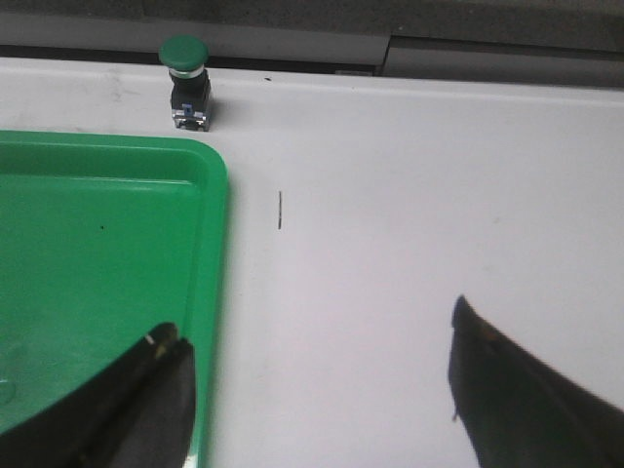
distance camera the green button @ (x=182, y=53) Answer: 0.379 m
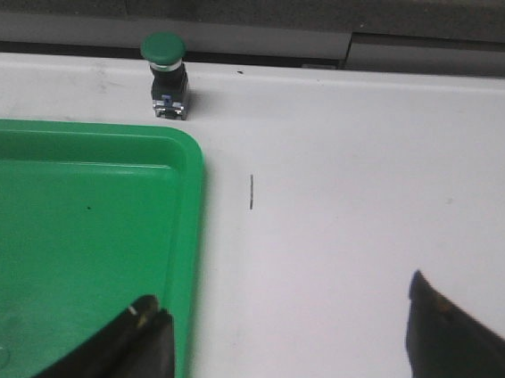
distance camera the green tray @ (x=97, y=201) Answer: 0.376 m
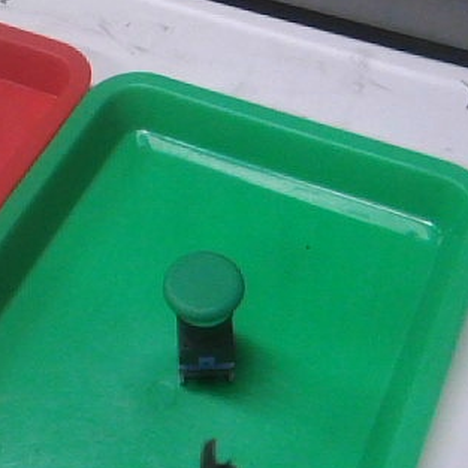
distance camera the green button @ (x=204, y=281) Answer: 0.337 m
